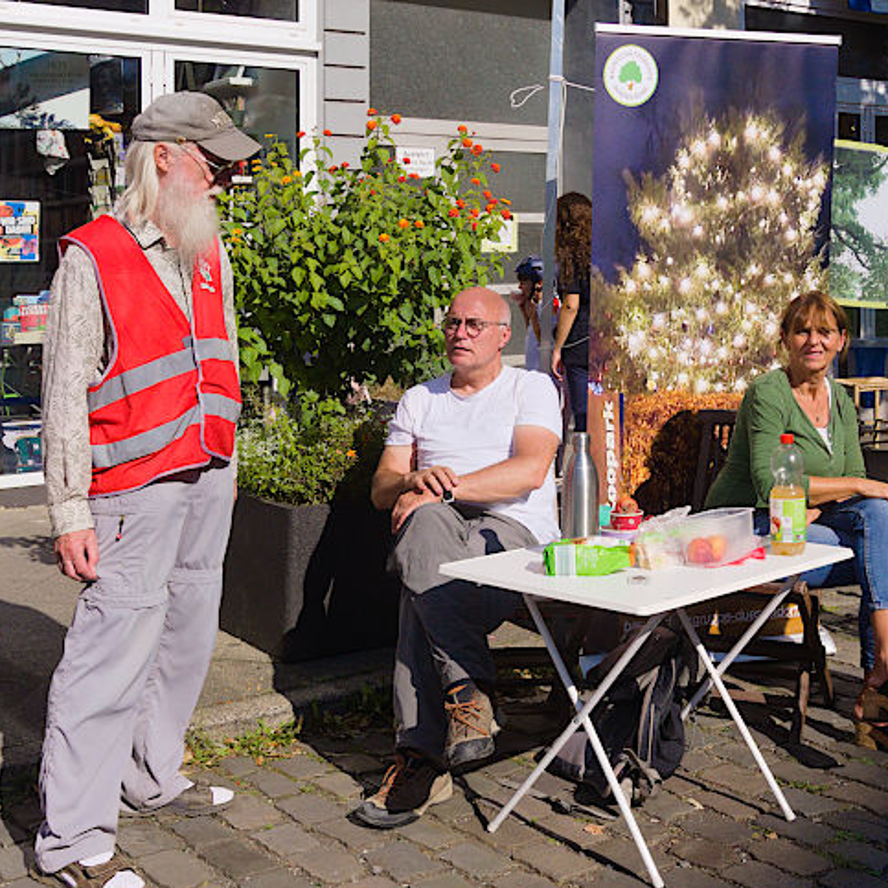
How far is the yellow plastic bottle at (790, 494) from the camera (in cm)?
429.7
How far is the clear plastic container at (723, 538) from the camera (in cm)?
416.4
